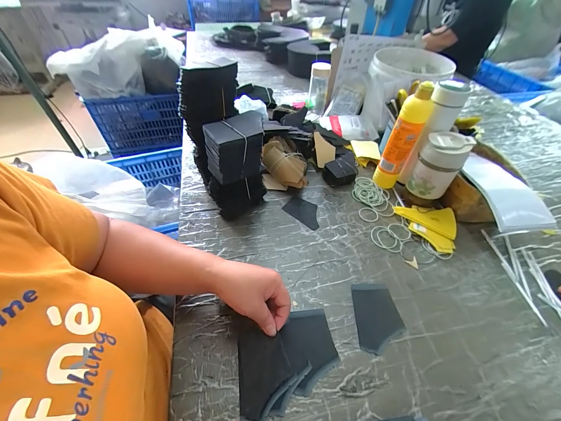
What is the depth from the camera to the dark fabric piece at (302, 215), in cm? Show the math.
Opposite edges: (285, 203), (319, 226)
Physical size parallel to the image plane ≈ 9.0 cm
Size in pixels = sqrt((319 - 285)^2 + (226 - 203)^2) = 41 px
Focal length ≈ 240 px
Depth = focal length * physical size / size in pixels = 240 * 9.0 / 41 = 52.7 cm
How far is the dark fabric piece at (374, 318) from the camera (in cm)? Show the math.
Opposite edges: (365, 283), (376, 353)
Physical size parallel to the image plane ≈ 11.4 cm
Size in pixels = sqrt((376 - 365)^2 + (353 - 283)^2) = 71 px
Depth = focal length * physical size / size in pixels = 240 * 11.4 / 71 = 38.5 cm
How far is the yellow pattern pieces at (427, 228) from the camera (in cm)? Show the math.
Opposite edges: (394, 212), (453, 212)
Physical size parallel to the image plane ≈ 12.5 cm
Size in pixels = 453 - 394 = 59 px
Depth = focal length * physical size / size in pixels = 240 * 12.5 / 59 = 50.8 cm
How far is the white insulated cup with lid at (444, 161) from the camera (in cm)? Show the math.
Opposite edges: (456, 133), (421, 198)
Physical size parallel to the image plane ≈ 15.6 cm
Size in pixels = sqrt((456 - 421)^2 + (198 - 133)^2) = 74 px
Depth = focal length * physical size / size in pixels = 240 * 15.6 / 74 = 50.6 cm
